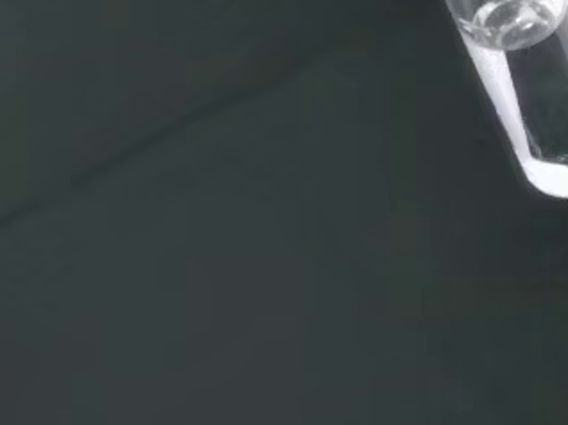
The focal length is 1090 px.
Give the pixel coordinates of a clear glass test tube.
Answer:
(520, 38)

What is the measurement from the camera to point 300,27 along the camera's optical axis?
67.5 cm

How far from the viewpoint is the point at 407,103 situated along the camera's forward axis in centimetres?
61.8

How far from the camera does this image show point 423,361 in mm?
503

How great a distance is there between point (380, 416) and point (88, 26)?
0.345 m

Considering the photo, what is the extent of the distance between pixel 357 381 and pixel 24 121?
0.272 m

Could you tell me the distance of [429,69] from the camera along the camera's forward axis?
63.6 cm

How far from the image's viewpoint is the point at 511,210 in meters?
0.557

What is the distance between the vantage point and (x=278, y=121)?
2.034 ft

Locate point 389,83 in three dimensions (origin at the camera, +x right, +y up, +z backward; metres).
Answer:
(0.060, 0.074, -0.631)

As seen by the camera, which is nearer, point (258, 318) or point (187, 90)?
point (258, 318)

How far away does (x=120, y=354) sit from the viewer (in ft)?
1.715

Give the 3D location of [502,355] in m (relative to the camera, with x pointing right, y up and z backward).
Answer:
(0.096, -0.064, -0.501)

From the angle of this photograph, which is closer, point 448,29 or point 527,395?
point 527,395

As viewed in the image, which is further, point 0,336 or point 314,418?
point 0,336

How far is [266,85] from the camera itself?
2.108 ft

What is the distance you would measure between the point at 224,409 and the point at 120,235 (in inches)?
4.89

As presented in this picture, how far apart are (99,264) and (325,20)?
222 mm
